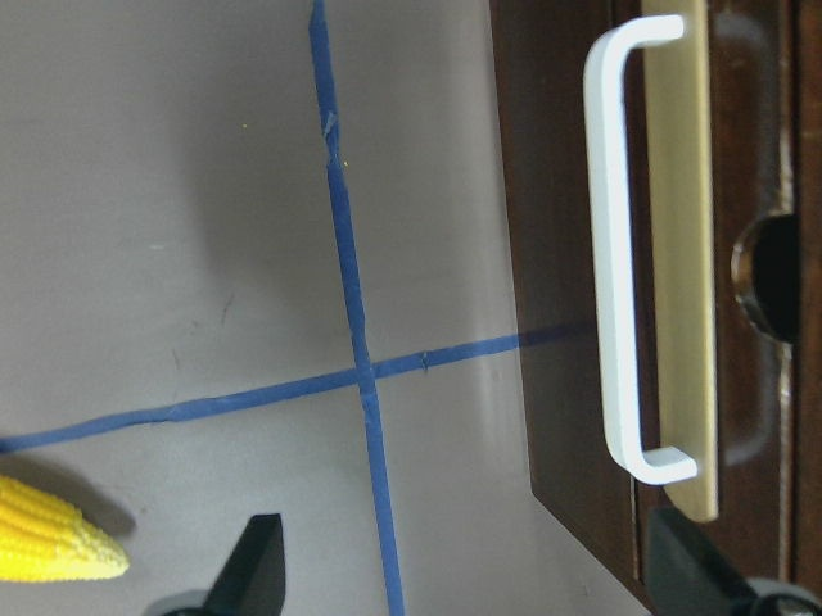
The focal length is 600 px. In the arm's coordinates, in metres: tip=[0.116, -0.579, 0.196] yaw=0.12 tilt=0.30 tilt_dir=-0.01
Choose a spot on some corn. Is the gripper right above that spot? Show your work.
Corn: pixel (49, 544)
Spot straight below the gripper: (337, 361)
Error right in the picture ~ -0.148 m
Error up in the picture ~ -0.069 m
Picture right, in the arm's axes = (cos(yaw), sin(yaw)) = (cos(0.12), sin(0.12)) = (0.993, 0.120)
Picture up, in the arm's axes = (-sin(yaw), cos(yaw)) = (-0.120, 0.993)
Move = error right * picture right + error up * picture up = -0.148 * (0.993, 0.120) + (-0.069) * (-0.120, 0.993) = (-0.139, -0.086) m
Goal = tip + move = (0.116, -0.579) + (-0.139, -0.086) = (-0.023, -0.665) m
Distance to move = sqrt((-0.139)**2 + (-0.086)**2) = 0.163 m
Lined up (within 0.02 m)? 0.163 >= 0.02, so no
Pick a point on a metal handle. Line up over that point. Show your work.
Metal handle: pixel (663, 465)
Spot straight below the gripper: (337, 361)
Error right in the picture ~ 0.098 m
Error up in the picture ~ -0.014 m
Picture right, in the arm's axes = (cos(yaw), sin(yaw)) = (cos(0.12), sin(0.12)) = (0.993, 0.120)
Picture up, in the arm's axes = (-sin(yaw), cos(yaw)) = (-0.120, 0.993)
Move = error right * picture right + error up * picture up = 0.098 * (0.993, 0.120) + (-0.014) * (-0.120, 0.993) = (0.099, -0.002) m
Goal = tip + move = (0.116, -0.579) + (0.099, -0.002) = (0.215, -0.581) m
Distance to move = sqrt(0.099**2 + (-0.002)**2) = 0.099 m
Lined up before the move (within 0.02 m)? 0.099 >= 0.02, so no
